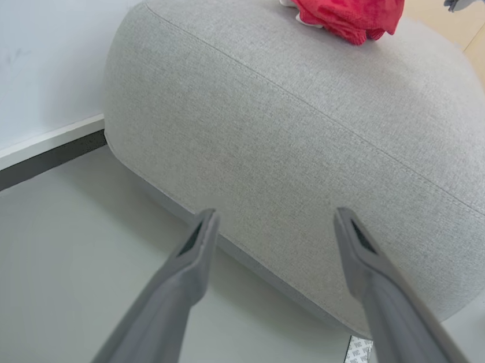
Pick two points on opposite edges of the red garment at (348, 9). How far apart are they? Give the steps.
Actual span ≈ 12.5 cm
Edges: (298, 9), (403, 9)
Span in the image = 403 − 298 = 105 px
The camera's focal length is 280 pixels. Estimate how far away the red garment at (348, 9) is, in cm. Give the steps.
Distance from the camera = focal length × actual span / span in the image = 280 × 12.5 / 105 = 33.3 cm
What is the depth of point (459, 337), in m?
0.553
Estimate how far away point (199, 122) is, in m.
0.320
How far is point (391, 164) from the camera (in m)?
0.278
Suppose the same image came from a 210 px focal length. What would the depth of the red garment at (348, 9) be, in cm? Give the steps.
Distance from the camera = focal length × actual span / span in the image = 210 × 12.5 / 105 = 25.0 cm
